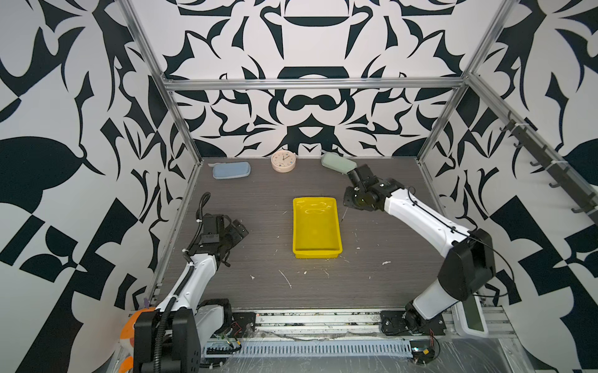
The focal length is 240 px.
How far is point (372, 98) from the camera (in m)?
1.033
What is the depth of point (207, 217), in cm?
68.1
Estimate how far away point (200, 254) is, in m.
0.598
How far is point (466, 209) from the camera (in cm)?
95.1
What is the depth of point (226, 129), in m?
1.140
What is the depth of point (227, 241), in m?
0.744
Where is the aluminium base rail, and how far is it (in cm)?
(498, 324), 76.6 cm
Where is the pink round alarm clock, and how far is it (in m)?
(282, 161), 1.184 m
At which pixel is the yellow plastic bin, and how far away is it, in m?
(317, 234), 0.959 m
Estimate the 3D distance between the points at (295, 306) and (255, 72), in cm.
88.0
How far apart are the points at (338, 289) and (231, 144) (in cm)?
84.6
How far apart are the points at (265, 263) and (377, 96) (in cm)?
82.9
